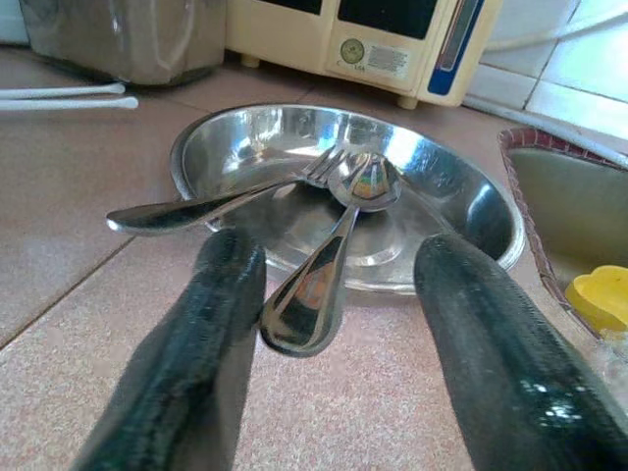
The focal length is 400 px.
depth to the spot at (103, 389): 4.8 in
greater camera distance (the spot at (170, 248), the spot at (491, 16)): The spot at (491, 16)
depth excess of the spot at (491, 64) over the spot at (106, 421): 15.9 in
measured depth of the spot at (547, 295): 7.7 in
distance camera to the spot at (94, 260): 6.3 in
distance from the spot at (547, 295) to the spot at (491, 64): 14.3 in
